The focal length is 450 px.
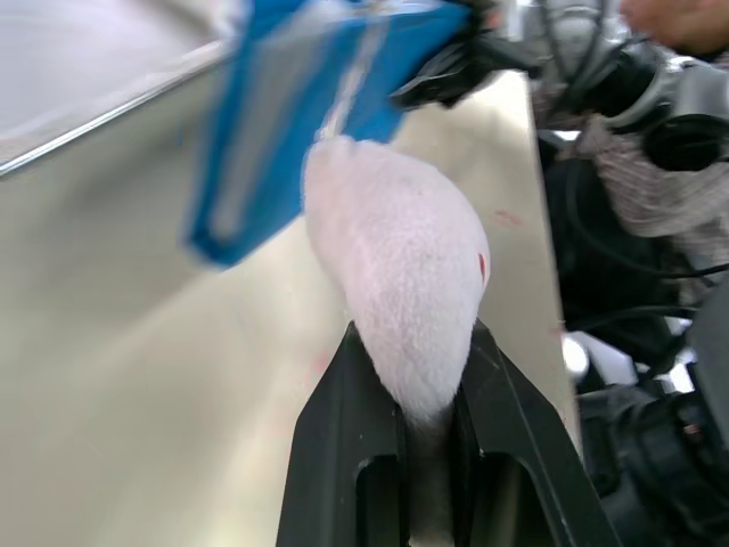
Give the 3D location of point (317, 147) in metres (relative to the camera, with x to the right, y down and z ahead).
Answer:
(-0.010, -0.024, 0.088)

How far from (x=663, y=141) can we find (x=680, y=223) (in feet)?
1.63

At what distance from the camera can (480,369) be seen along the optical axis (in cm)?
6.4

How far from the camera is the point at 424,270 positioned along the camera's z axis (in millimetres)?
62

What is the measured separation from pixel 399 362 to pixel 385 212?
2.2 centimetres

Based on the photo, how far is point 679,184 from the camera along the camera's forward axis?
0.71 meters

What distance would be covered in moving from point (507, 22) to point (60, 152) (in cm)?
23.9

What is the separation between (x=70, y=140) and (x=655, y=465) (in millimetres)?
358

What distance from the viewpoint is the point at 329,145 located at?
0.282 feet

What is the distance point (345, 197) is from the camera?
0.07 meters

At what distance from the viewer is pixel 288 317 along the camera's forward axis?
0.596 feet

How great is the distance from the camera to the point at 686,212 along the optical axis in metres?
0.74

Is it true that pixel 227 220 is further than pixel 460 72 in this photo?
No

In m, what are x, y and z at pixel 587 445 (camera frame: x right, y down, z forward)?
(0.155, 0.121, 0.311)

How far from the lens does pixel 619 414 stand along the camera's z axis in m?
0.31

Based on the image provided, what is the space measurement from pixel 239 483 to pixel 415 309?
110mm

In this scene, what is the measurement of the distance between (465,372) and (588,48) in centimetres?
33.0

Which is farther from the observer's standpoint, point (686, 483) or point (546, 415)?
point (686, 483)

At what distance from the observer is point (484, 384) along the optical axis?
62 millimetres

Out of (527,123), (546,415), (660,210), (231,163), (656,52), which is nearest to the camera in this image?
(546,415)

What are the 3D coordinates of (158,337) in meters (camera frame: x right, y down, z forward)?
(-0.071, 0.023, 0.153)

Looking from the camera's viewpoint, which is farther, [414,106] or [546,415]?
[414,106]

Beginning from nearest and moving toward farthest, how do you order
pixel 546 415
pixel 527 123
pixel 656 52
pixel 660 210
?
pixel 546 415 < pixel 656 52 < pixel 527 123 < pixel 660 210
